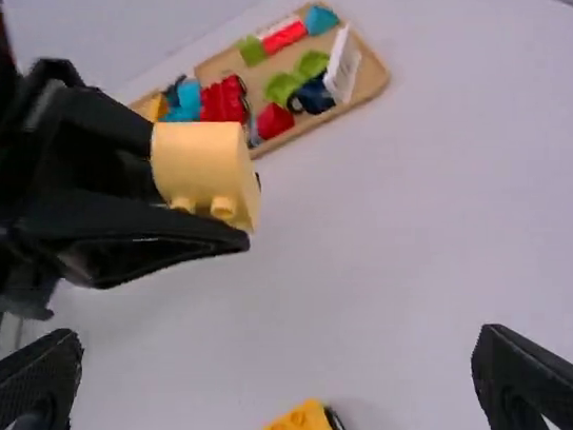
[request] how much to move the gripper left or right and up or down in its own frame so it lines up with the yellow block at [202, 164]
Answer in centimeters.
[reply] The gripper should go 2.7 centimeters left and 2.0 centimeters up.
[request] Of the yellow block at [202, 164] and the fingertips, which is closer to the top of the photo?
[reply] The yellow block at [202, 164] is closer to the top edge than the fingertips.
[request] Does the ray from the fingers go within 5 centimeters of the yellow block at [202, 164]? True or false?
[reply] True.
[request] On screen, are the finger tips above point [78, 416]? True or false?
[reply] True.
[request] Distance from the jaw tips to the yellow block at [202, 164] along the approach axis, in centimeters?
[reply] The yellow block at [202, 164] is 6.5 centimeters ahead.
